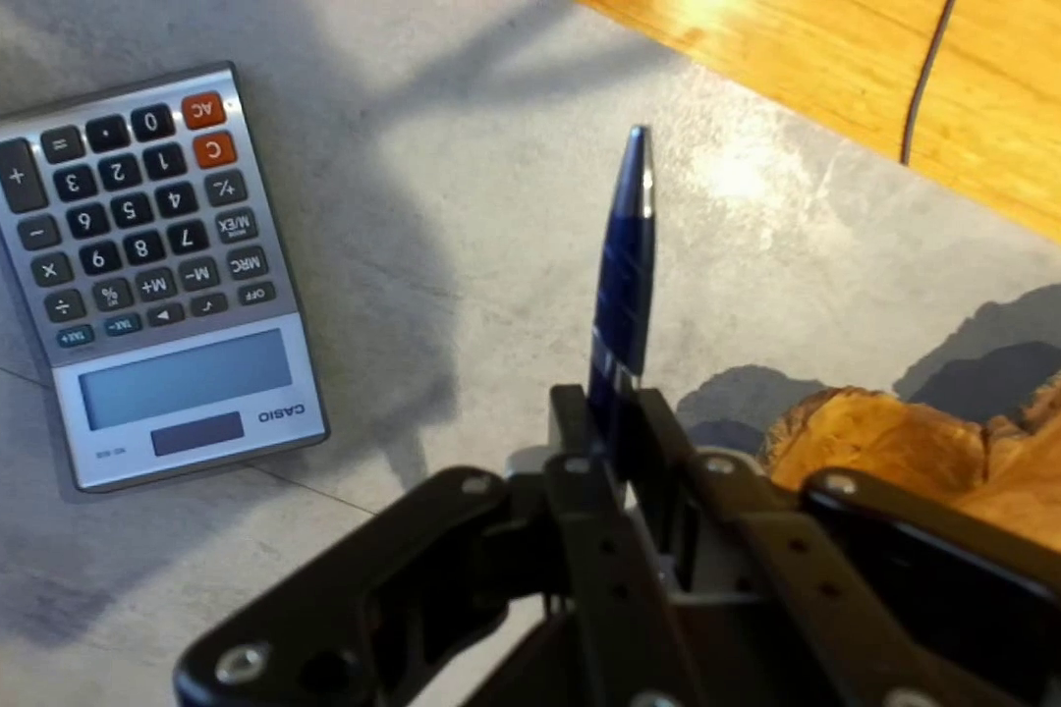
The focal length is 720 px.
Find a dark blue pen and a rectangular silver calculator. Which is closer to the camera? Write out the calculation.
Dark blue pen: pixel (623, 298), depth ~ 15.4 cm
Rectangular silver calculator: pixel (121, 178), depth ~ 26.6 cm
Compare the depths: 15.4 < 26.6
Answer: dark blue pen
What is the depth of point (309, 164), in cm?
27.9
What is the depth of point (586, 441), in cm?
13.9
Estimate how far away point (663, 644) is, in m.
0.08
